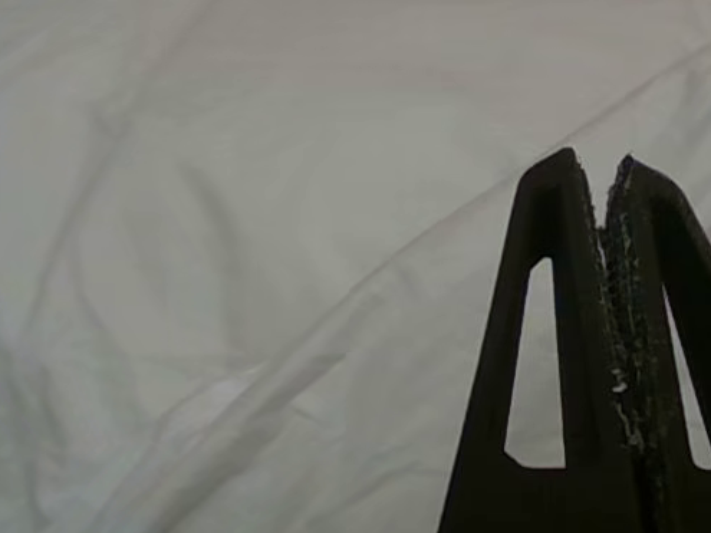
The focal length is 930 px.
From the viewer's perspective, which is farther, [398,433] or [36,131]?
[36,131]

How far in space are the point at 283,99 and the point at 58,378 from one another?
157 millimetres

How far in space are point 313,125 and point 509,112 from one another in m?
0.090

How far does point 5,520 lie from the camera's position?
0.440 m

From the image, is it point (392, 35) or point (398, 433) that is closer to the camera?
point (398, 433)

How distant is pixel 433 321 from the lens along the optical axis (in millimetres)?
273

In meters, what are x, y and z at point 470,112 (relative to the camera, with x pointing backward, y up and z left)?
(-0.427, 0.071, -0.054)

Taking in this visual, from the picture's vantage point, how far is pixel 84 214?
1.453 feet

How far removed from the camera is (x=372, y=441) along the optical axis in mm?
279

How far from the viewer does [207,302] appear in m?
0.414

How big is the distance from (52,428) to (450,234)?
22.3 centimetres

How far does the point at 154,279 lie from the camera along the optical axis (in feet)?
1.387

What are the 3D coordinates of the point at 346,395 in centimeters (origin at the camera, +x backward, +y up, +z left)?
(-28.2, -3.8, 0.1)

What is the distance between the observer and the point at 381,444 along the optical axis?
0.913 feet

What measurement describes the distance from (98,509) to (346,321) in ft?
0.322

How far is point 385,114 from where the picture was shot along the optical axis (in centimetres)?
43.3

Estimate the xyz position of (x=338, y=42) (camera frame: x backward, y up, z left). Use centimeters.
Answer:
(-49.0, 11.7, 0.7)

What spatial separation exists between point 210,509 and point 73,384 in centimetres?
14.5

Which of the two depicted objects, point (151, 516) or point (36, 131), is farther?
point (36, 131)

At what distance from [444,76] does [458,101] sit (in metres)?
0.022

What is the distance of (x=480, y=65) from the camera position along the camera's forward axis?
0.454m
